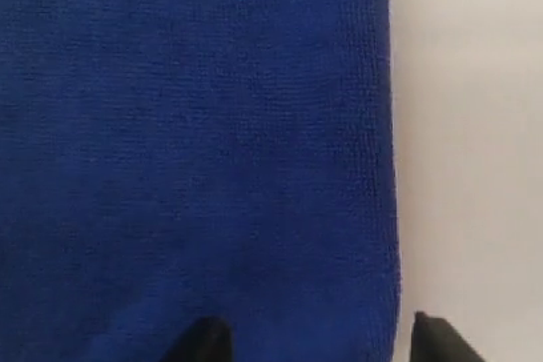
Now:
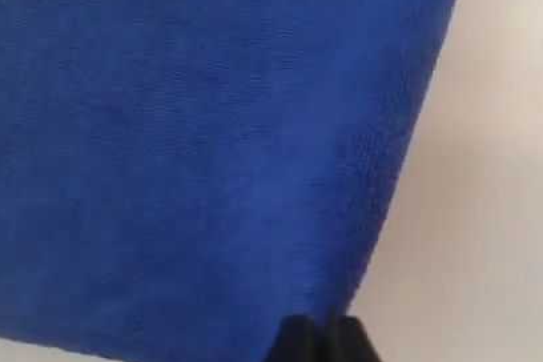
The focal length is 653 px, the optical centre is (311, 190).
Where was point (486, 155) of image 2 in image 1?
[462, 92]
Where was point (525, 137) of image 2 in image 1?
[501, 64]
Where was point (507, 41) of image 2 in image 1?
out of view
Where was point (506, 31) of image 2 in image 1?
out of view
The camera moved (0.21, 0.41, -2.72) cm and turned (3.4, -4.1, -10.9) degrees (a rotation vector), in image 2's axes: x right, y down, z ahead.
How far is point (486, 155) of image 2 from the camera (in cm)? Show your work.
Same point in image 1: (462, 92)
Lens distortion: small
Corrected for the turn = (462, 92) rotated by (-3.4, 4.1, 10.9) degrees = (523, 165)
Disparity in x = 523 - 486 = 37 px
Pixels from centre = 523 - 311 = 212 px
Depth = (focal length * move right - pixels from centre * move ahead) / disparity = (653 * 0.21 - 212 * (-2.72)) / 37 = (137.13 - (-576.64)) / 37 = 713.77 / 37 = 19.3 cm
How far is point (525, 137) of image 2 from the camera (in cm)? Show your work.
Same point in image 1: (501, 64)
Lens distortion: small
Corrected for the turn = (501, 64) rotated by (-3.4, 4.1, 10.9) degrees = (568, 144)
Disparity in x = 568 - 525 = 43 px
Pixels from centre = 568 - 311 = 257 px
Depth = (focal length * move right - pixels from centre * move ahead) / disparity = (653 * 0.21 - 257 * (-2.72)) / 43 = (137.13 - (-699.04)) / 43 = 836.17 / 43 = 19.4 cm
